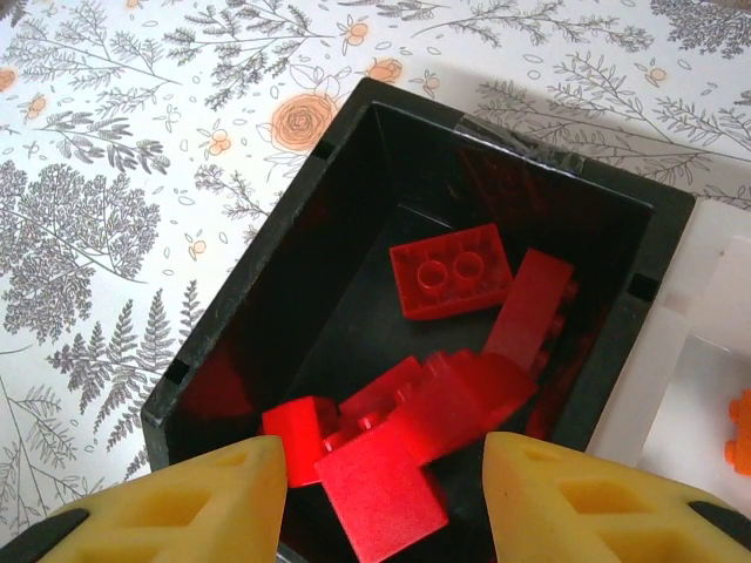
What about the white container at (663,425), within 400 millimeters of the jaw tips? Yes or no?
yes

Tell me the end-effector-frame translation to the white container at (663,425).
right 115 millimeters / down 60 millimeters / forward 72 millimeters

